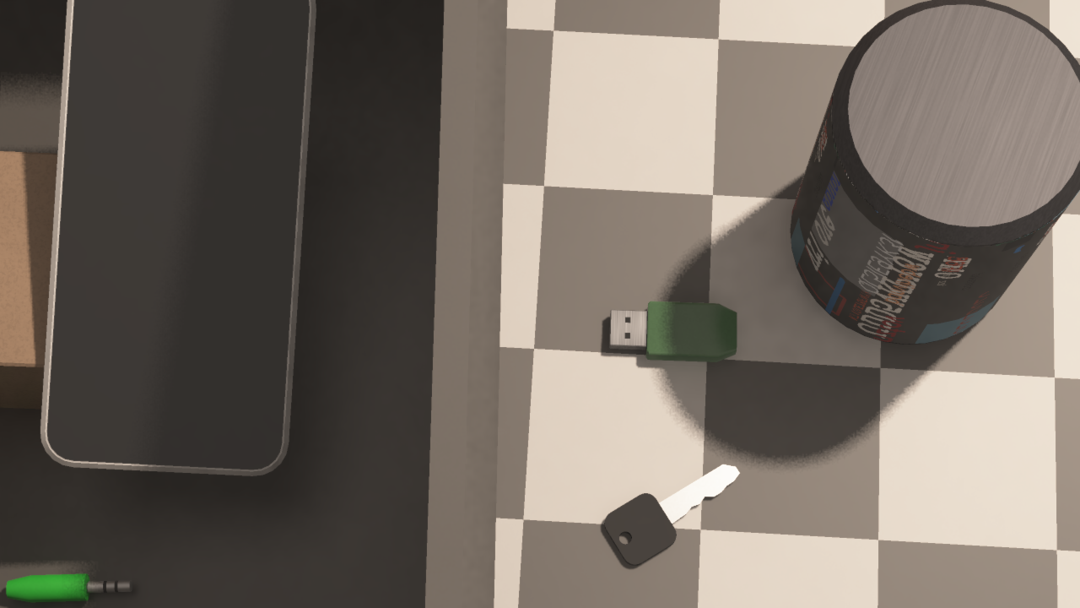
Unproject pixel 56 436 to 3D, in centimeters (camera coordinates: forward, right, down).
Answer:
(58.7, -14.0, 3.8)

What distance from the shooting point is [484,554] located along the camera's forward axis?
21.38 inches

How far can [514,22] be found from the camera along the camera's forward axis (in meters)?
0.689

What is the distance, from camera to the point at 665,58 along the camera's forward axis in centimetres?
68.5

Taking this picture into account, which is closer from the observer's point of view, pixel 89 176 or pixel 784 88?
pixel 89 176

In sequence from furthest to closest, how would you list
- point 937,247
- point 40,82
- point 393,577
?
1. point 40,82
2. point 393,577
3. point 937,247

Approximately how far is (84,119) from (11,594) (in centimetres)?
15.1

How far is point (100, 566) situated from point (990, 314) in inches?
11.62

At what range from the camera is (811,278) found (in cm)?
64.6

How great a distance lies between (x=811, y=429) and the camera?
0.648 metres

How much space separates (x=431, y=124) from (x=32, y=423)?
0.531ft

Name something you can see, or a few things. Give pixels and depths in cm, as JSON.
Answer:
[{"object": "key", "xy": [661, 517], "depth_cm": 63.8}]

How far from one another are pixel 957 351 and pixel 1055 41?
12.5 cm

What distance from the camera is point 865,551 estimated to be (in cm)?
63.7

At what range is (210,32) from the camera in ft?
1.941

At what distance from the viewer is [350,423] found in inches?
25.45

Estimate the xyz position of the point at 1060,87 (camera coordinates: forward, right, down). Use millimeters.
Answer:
(563, 144, -60)

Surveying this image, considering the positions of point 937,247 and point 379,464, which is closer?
point 937,247
